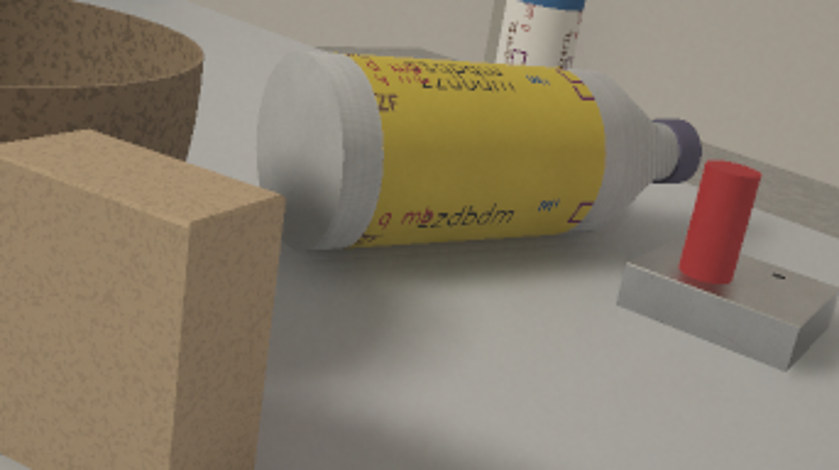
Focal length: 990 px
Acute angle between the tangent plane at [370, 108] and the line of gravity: 42 degrees
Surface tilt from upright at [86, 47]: 4 degrees
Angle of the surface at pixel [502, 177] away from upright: 2 degrees
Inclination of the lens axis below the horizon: 19 degrees
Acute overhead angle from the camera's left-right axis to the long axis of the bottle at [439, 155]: 31 degrees
